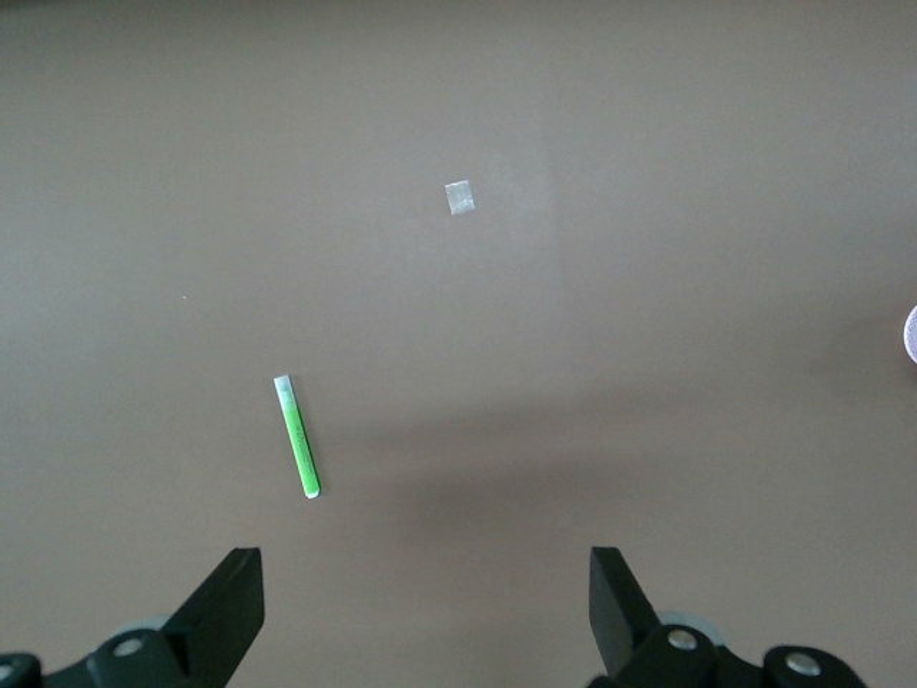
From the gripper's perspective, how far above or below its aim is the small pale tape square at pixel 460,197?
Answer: 179 millimeters up.
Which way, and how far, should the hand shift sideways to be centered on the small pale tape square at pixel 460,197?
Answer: 7 millimeters to the right.
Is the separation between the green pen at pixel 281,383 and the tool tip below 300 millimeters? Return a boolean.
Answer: False
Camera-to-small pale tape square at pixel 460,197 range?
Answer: 551 millimeters.
